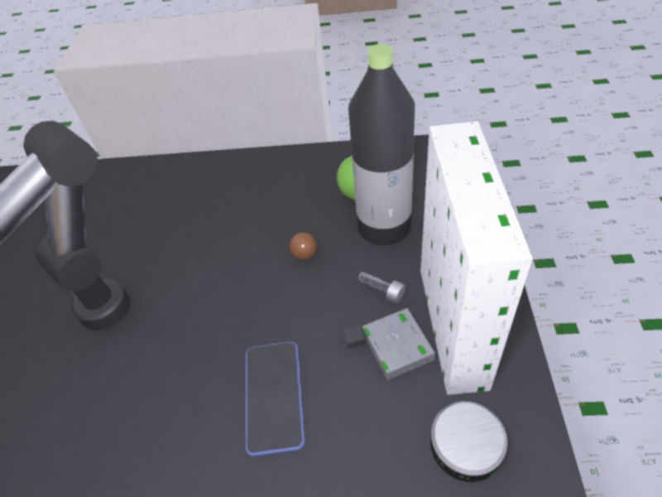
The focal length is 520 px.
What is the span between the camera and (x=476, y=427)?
0.606m

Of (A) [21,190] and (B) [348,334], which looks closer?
(A) [21,190]

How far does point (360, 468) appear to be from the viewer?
622 mm

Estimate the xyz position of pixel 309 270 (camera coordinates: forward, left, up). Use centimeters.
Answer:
(82.1, 3.4, -3.4)

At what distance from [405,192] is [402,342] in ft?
0.716

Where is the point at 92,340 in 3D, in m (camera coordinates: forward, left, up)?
(0.775, 0.353, -0.135)

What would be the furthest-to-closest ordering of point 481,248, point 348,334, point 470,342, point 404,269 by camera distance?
point 404,269, point 348,334, point 470,342, point 481,248

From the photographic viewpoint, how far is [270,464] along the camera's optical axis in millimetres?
635

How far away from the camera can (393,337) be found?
2.321 ft

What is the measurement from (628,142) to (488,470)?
7.045 feet

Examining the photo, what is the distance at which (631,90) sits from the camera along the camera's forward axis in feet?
8.196

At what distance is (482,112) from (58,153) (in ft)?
7.313

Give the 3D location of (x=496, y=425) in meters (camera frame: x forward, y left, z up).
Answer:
(0.605, -0.191, -0.204)

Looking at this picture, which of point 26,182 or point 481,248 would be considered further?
point 26,182

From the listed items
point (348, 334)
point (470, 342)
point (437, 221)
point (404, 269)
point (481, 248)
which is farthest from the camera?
point (404, 269)

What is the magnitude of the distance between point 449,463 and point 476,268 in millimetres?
249

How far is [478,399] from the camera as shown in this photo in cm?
66.3

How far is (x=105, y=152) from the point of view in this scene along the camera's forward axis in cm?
192.5

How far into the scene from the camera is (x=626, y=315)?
1736 mm

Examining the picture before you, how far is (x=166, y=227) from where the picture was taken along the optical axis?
2.991 feet

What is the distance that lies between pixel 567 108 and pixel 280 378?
2275 millimetres

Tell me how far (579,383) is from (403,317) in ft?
3.741
